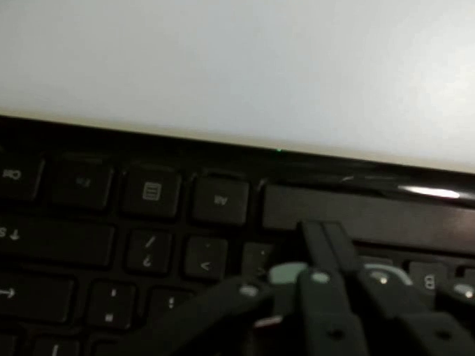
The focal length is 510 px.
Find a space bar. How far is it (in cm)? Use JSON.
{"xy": [434, 227], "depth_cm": 17.9}
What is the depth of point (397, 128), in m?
0.20
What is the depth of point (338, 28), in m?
0.21
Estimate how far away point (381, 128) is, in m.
0.20
